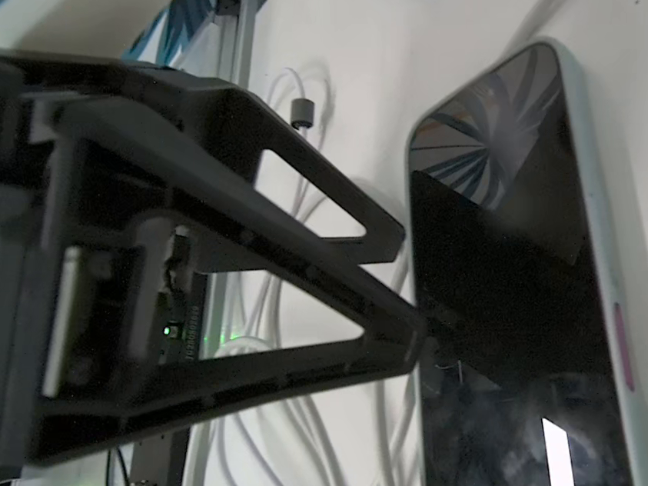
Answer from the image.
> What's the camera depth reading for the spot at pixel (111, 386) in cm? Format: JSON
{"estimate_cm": 13.0}
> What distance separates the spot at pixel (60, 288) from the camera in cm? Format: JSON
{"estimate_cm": 12.3}
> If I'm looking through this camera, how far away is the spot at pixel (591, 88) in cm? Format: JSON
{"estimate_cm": 15.0}
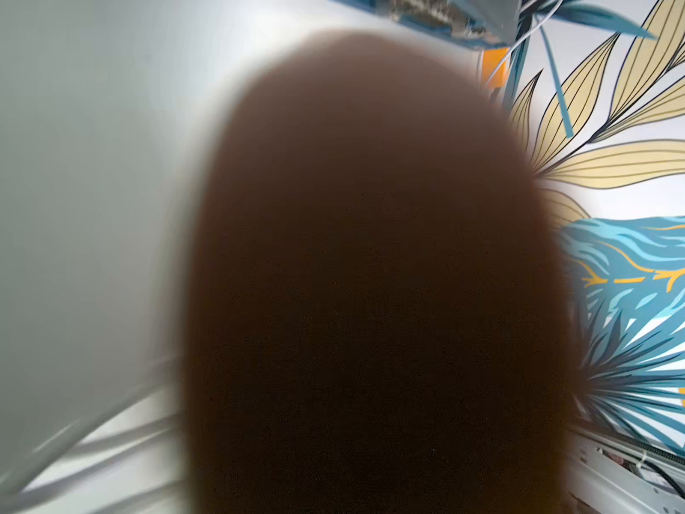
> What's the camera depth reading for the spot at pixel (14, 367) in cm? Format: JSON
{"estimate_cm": 6.3}
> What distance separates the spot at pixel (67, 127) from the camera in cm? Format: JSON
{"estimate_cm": 6.3}
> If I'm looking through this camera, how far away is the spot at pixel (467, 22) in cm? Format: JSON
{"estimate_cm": 20.7}
